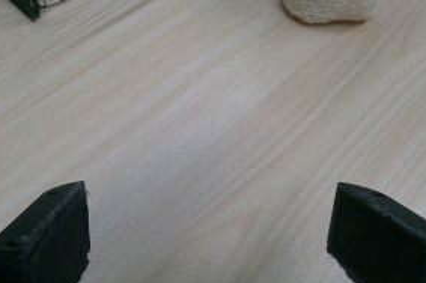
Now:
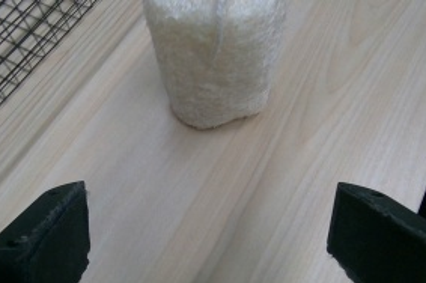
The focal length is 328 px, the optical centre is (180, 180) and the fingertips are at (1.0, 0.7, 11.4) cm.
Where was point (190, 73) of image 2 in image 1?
out of view
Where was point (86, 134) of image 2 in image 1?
[195, 8]
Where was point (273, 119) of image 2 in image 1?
[376, 31]
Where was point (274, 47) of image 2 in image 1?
out of view
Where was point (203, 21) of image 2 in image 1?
out of view
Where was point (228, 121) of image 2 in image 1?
[334, 20]
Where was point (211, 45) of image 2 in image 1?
out of view
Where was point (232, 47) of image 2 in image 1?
out of view
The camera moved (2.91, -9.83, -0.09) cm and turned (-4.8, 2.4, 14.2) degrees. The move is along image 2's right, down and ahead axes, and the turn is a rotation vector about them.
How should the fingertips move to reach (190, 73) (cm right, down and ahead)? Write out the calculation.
In image 1: out of view, so can't triangulate
Depth by eye: about 15.1 cm
Right of the camera = (x - centre x) * depth / focal length = (190 - 180) * 15.1 / 328 = 0.5 cm
Down from the camera = (y - centre y) * depth / focal length = (73 - 180) * 15.1 / 328 = -4.9 cm
From the fingertips = (right, down, depth) - fingertips = (0.5, -4.9, 15.1) - (1.0, 0.7, 11.4) = (-0.5, -5.6, 3.7) cm
Is that point where the fingertips would close? no
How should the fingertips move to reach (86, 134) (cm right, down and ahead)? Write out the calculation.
In image 1: (195, 8)
Lens distortion: small
Without the rotation = (195, 8) rotated by (4.8, -2.4, -14.2) degrees = (133, -25)
Disparity in y = -25 - 134 = -159 px
Pixels from centre = -25 - 180 = -205 px
Depth = (focal length * move down - pixels from centre * move ahead) / disparity = (328 * (-9.83) - (-205) * (-0.09)) / (-159) = (-3224.24 - 18.45) / (-159) = -3242.69 / (-159) = 20.4 cm
Right of the camera = (x - centre x) * depth / focal length = (86 - 180) * 20.4 / 328 = -5.8 cm
Down from the camera = (y - centre y) * depth / focal length = (134 - 180) * 20.4 / 328 = -2.9 cm
From the fingertips = (right, down, depth) - fingertips = (-5.8, -2.9, 20.4) - (1.0, 0.7, 11.4) = (-6.8, -3.6, 9.0) cm
Is that point where the fingertips would close? no
